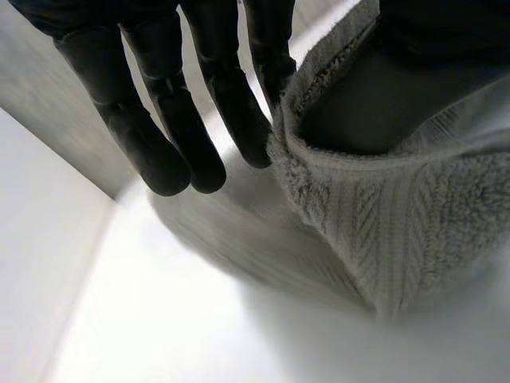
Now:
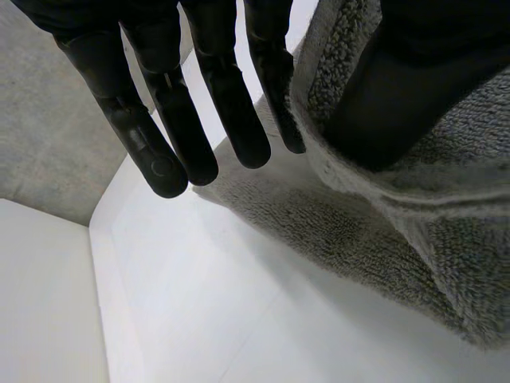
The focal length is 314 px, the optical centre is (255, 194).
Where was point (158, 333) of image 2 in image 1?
[115, 320]
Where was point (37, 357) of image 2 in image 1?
[4, 299]
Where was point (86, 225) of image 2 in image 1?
[112, 198]
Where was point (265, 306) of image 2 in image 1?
[213, 329]
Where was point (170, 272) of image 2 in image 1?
[152, 263]
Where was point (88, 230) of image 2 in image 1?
[114, 204]
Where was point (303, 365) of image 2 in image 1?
out of view
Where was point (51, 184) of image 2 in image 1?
[97, 152]
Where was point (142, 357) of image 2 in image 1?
[92, 337]
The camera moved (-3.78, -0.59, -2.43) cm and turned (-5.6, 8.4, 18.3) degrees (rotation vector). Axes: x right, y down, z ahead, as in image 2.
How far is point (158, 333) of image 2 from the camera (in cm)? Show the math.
In image 1: (115, 320)
Lens distortion: small
With the camera's turn undone = (115, 320) rotated by (5.6, -8.4, -18.3) degrees = (109, 339)
Parallax in x = 109 - 158 = -49 px
Pixels from centre = 109 - 255 = -146 px
Depth = (focal length · move right - pixels from centre · move ahead) / parallax = (314 · (-3.78) - (-146) · (-2.43)) / (-49) = (-1186.92 - 354.78) / (-49) = -1541.7 / (-49) = 31.5 cm
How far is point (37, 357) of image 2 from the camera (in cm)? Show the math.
In image 1: (4, 299)
Lens distortion: small
With the camera's turn undone = (4, 299) rotated by (5.6, -8.4, -18.3) degrees = (-20, 364)
Parallax in x = -20 - 37 = -57 px
Pixels from centre = -20 - 255 = -275 px
Depth = (focal length · move right - pixels from centre · move ahead) / parallax = (314 · (-3.78) - (-275) · (-2.43)) / (-57) = (-1186.92 - 668.25) / (-57) = -1855.17 / (-57) = 32.5 cm
